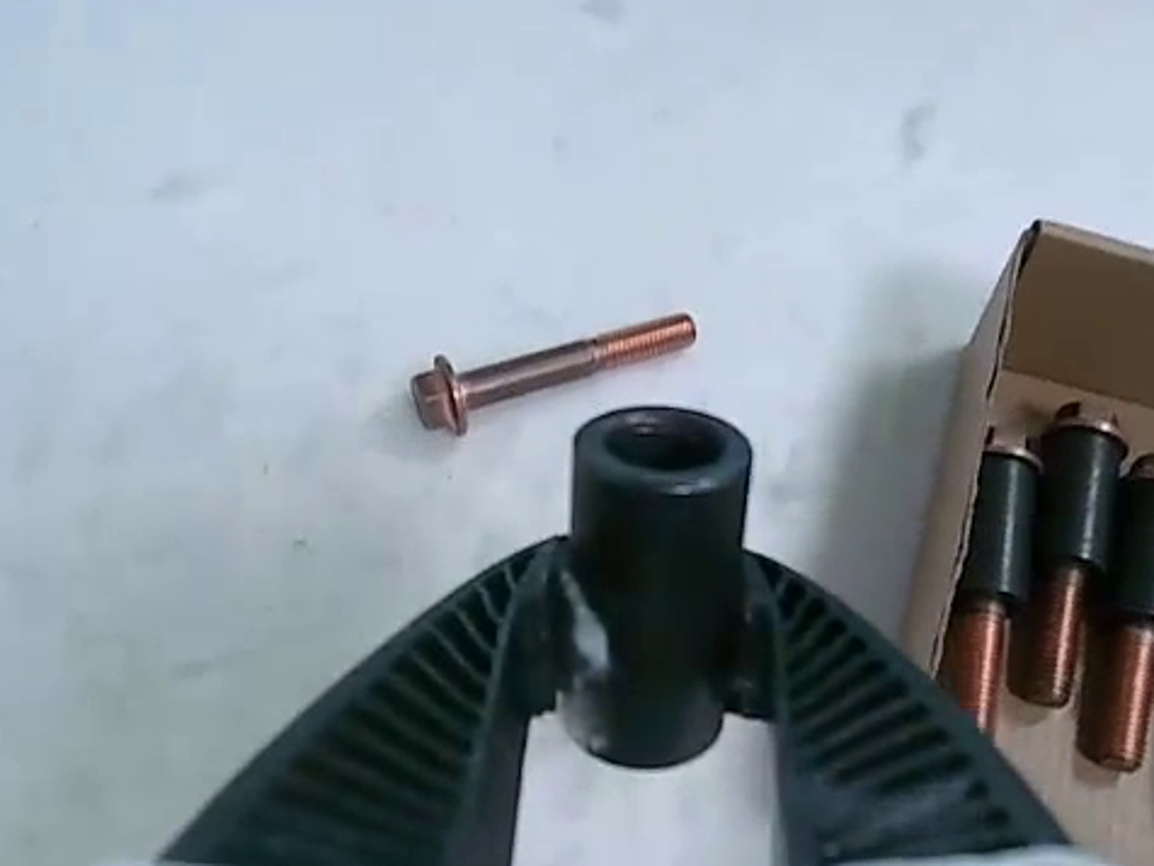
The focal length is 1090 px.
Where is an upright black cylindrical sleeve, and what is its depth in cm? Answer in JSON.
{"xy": [663, 483], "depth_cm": 11.6}
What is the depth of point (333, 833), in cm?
8.4
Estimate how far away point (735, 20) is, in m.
0.360
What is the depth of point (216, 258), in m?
0.295
